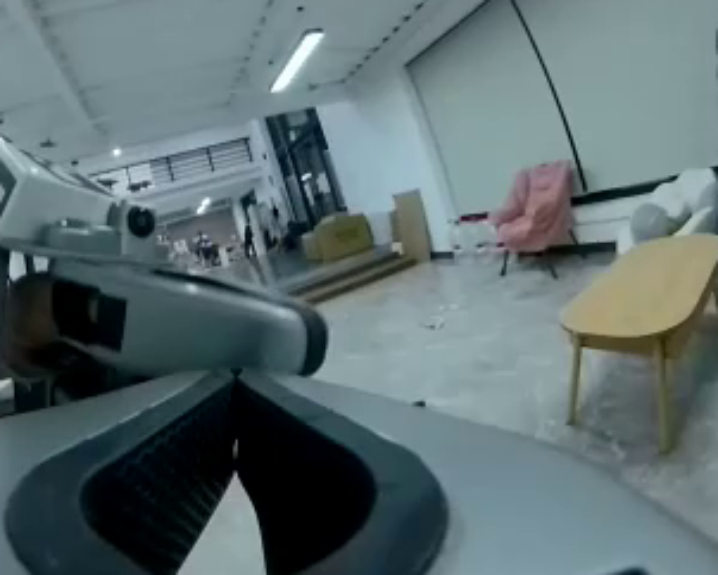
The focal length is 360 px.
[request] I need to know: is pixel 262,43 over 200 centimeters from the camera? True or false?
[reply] true
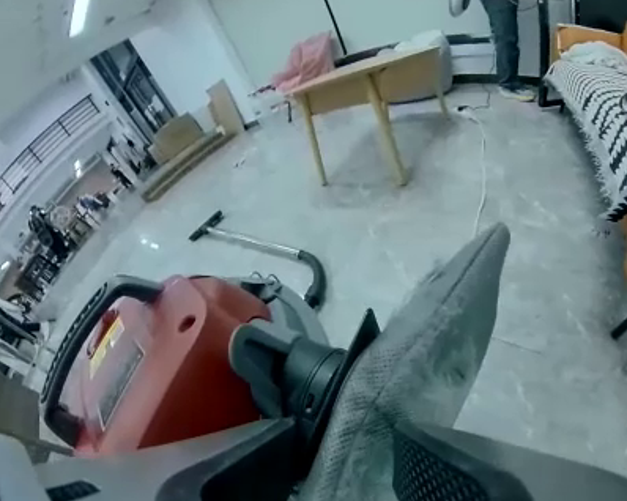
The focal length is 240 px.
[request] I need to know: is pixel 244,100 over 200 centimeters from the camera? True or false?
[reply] true
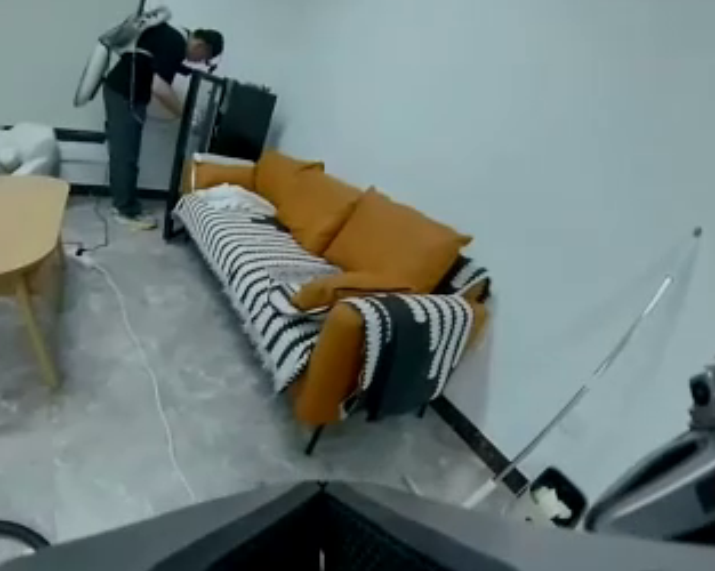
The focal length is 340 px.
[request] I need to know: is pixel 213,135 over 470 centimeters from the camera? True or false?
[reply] false
